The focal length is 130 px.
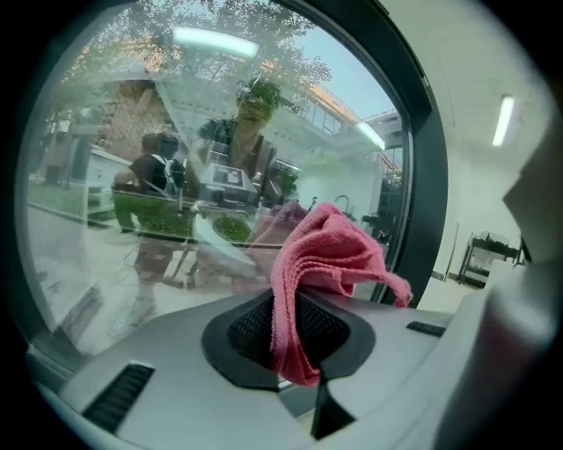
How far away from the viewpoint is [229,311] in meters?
0.06

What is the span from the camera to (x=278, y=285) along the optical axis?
0.09 m

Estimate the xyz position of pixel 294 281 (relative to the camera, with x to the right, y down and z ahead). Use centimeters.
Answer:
(0.8, 4.2, 9.0)

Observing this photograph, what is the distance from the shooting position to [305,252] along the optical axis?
0.10m

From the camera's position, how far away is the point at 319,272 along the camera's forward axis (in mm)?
93

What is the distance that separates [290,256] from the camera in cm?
9.5

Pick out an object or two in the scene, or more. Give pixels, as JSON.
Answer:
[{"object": "cloth", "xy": [322, 264]}, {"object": "glass", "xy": [176, 150]}]

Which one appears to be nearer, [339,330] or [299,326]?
[339,330]

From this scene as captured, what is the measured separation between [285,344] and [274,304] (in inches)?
1.29

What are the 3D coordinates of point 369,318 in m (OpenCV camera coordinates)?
(0.041, 0.045, 0.048)

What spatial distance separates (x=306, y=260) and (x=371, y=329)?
0.06 metres

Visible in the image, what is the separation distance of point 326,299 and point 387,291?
1.166 feet

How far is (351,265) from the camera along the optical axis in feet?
0.32

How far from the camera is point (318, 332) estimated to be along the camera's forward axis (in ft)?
0.22

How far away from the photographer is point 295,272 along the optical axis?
0.09 metres
